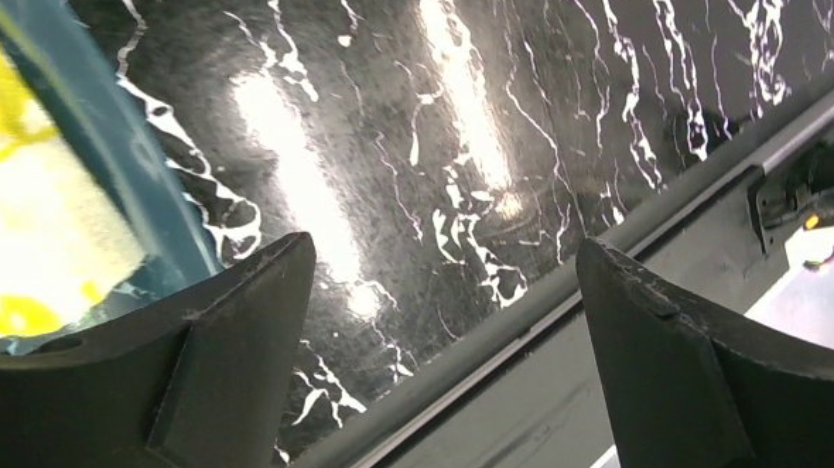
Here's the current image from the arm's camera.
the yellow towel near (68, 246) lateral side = Left.
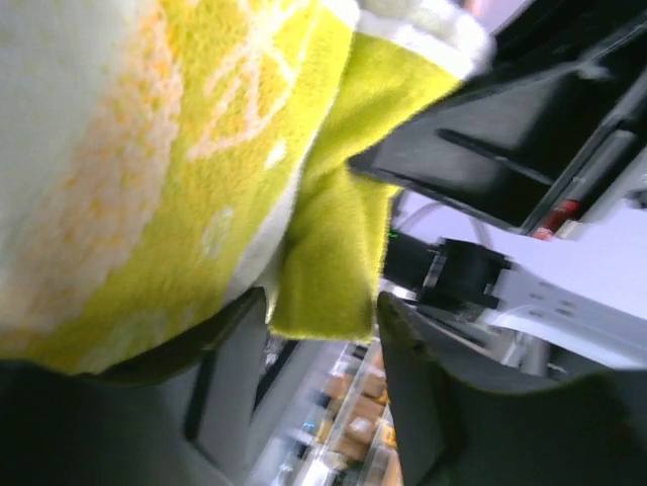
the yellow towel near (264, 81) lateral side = Left.
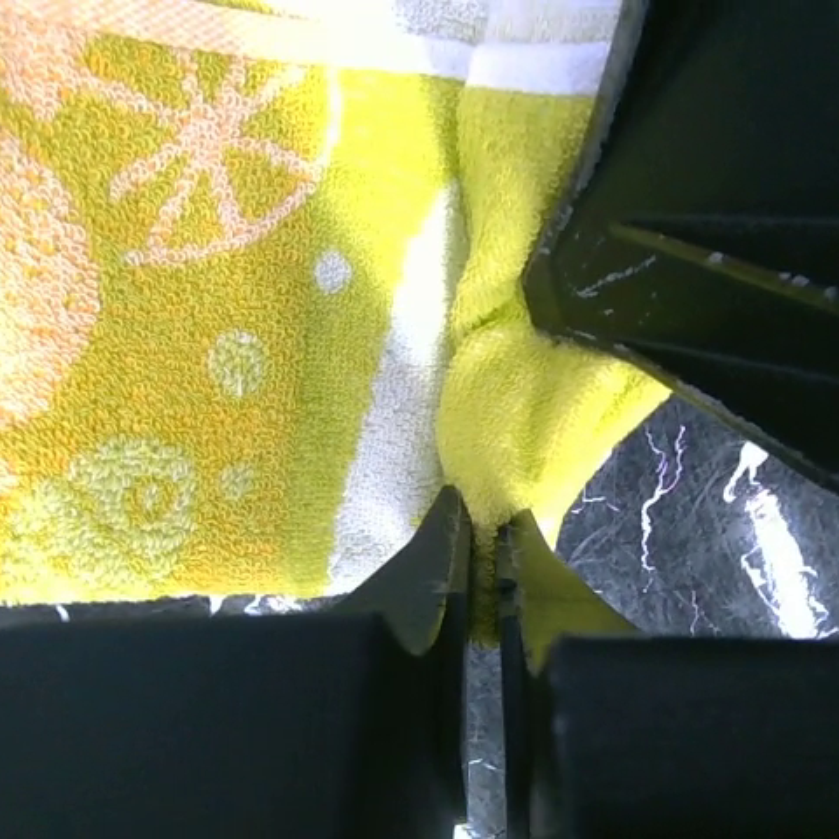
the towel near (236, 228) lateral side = Left.
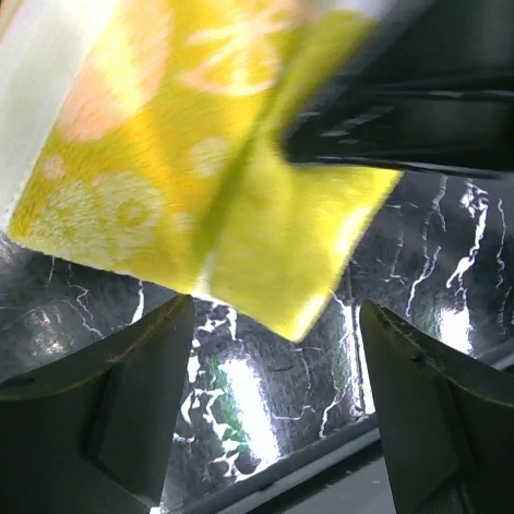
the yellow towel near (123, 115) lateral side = Left.
